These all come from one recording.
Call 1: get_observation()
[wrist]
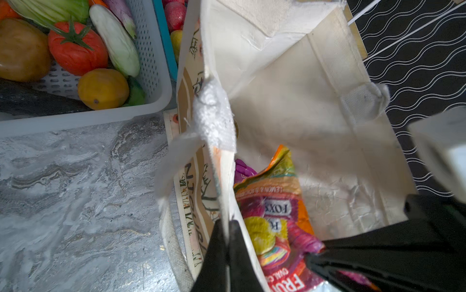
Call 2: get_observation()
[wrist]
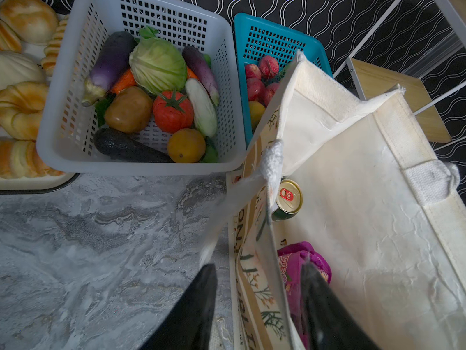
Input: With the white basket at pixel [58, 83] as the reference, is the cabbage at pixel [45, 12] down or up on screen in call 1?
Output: up
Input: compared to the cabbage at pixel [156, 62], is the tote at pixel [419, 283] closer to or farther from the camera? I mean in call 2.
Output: closer
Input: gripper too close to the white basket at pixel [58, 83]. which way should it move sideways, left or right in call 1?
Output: right
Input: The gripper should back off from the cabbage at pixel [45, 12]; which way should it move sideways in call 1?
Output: right
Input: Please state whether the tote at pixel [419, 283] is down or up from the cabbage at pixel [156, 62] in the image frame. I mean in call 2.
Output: down
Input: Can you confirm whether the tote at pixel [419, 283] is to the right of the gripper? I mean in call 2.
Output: yes
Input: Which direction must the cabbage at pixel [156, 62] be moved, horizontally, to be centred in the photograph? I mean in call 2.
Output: right
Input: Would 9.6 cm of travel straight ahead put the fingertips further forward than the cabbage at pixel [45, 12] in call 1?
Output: no
